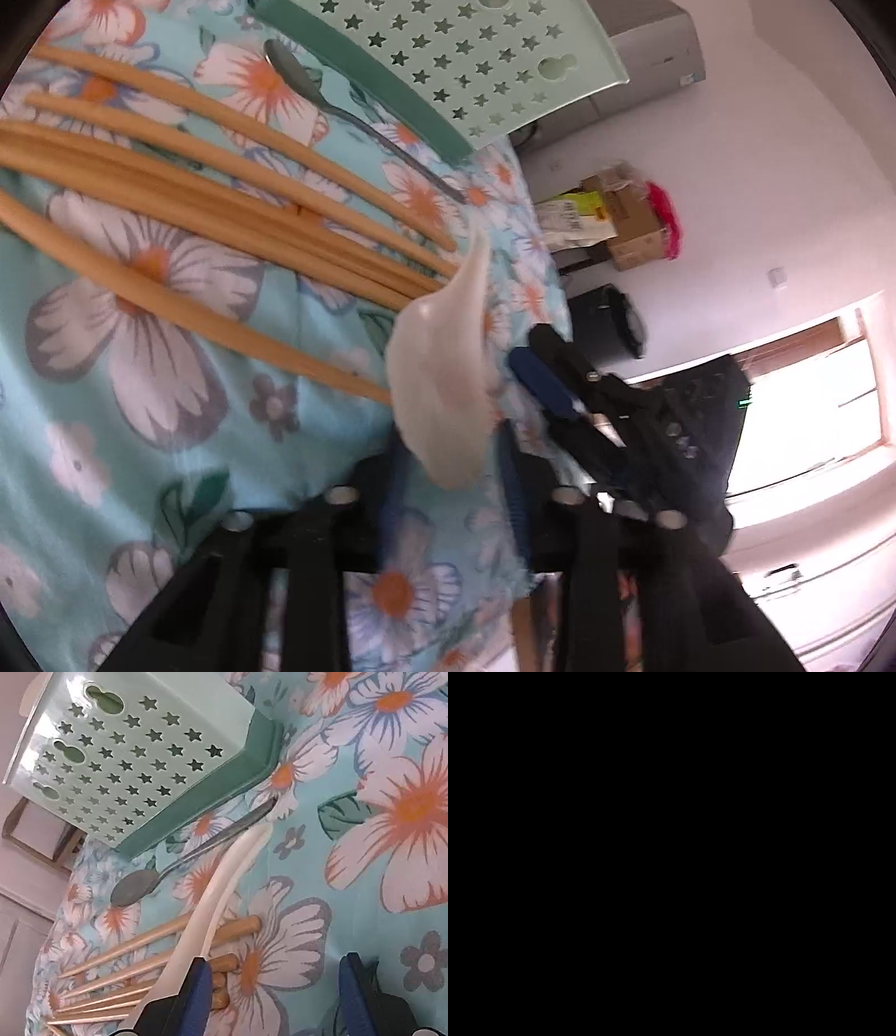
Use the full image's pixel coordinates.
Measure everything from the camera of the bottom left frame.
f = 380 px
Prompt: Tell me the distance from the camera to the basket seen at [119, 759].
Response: Roughly 24.1cm from the viewpoint.

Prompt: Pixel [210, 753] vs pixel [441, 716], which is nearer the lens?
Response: The closer one is pixel [441, 716].

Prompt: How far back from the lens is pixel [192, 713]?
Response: Looks like 20.0cm.

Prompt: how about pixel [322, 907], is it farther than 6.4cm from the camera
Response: Yes.

